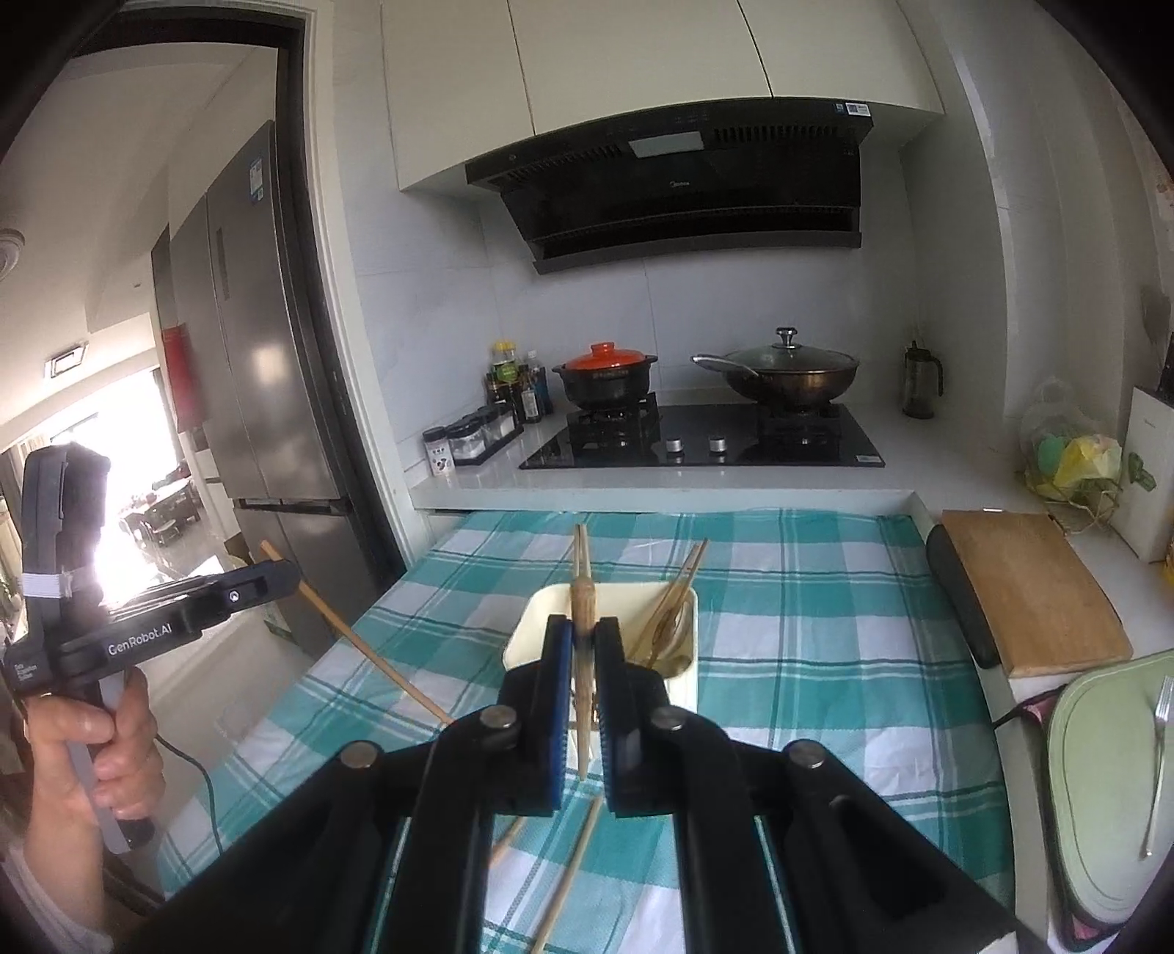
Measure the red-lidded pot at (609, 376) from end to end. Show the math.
True size ≈ 19.9 cm
Opposite edges: (562, 380), (649, 369)
Size in pixels = √((649 − 562)² + (380 − 369)²) = 88 px
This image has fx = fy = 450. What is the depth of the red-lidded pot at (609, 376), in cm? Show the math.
Distance from the camera = focal length × true size ÷ size in pixels = 450 × 19.9 ÷ 88 = 101.8 cm
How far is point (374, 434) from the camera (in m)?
0.876
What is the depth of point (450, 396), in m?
1.118
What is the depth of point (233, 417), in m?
1.089
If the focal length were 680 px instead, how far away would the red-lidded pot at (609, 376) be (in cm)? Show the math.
Distance from the camera = focal length × true size ÷ size in pixels = 680 × 19.9 ÷ 88 = 153.8 cm
